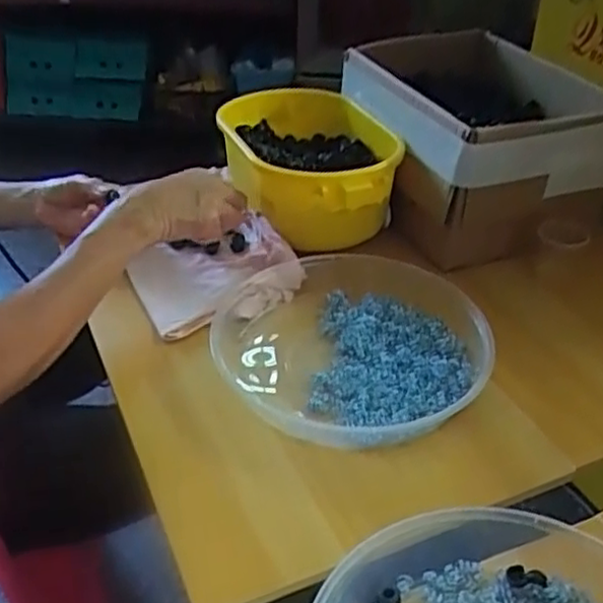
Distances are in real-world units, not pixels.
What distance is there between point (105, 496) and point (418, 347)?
37.7cm

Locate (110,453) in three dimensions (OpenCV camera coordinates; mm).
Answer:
(-208, 165, 769)

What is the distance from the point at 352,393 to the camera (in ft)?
1.910

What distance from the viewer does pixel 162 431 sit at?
589mm

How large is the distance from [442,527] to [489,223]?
353mm

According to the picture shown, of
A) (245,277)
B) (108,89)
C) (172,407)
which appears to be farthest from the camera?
(108,89)

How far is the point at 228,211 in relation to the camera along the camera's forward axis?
0.683 meters

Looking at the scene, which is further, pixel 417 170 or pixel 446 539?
pixel 417 170

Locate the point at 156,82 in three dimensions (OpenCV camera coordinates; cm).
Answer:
(-34.0, -51.1, 171.8)

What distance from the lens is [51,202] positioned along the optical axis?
76.2 cm

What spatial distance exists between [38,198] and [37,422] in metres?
0.234

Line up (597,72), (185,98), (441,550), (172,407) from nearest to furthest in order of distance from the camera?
(441,550) → (172,407) → (597,72) → (185,98)

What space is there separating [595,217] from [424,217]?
0.173 metres

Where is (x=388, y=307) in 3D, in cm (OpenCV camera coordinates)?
(7.9, 0.5, 65.7)

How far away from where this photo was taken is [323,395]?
0.584 m

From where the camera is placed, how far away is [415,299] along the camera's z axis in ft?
2.171

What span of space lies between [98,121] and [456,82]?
3.980ft

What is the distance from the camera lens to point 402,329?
63.6cm

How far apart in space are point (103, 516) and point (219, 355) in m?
0.252

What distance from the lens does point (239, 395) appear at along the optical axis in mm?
597

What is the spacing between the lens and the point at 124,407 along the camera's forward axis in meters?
0.591

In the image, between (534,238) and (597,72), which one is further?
(597,72)

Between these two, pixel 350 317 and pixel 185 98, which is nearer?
pixel 350 317
